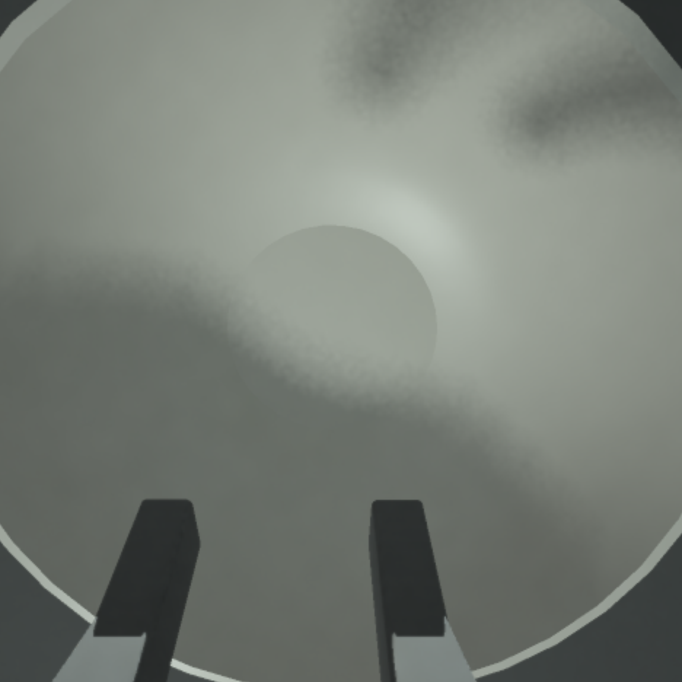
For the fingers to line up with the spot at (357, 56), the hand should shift 15 millimetres to the right.
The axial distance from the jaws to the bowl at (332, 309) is 99 millimetres.
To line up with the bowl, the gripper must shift right.
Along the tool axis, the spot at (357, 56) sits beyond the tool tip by 79 millimetres.
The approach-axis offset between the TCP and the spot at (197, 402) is 89 millimetres.
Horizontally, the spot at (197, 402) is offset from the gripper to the left.
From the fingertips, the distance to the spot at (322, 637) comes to 90 millimetres.
